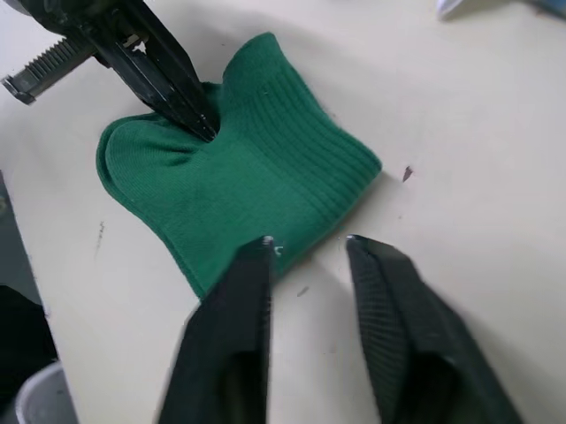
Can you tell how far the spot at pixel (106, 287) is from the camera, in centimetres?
16.1 cm
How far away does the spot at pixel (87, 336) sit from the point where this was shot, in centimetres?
15.4 cm
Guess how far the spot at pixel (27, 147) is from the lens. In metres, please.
0.235 m
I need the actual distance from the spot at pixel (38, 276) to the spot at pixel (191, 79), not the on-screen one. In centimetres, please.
13.1 cm
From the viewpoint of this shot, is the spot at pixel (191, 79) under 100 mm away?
Nope
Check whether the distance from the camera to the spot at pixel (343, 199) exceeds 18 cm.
Nope
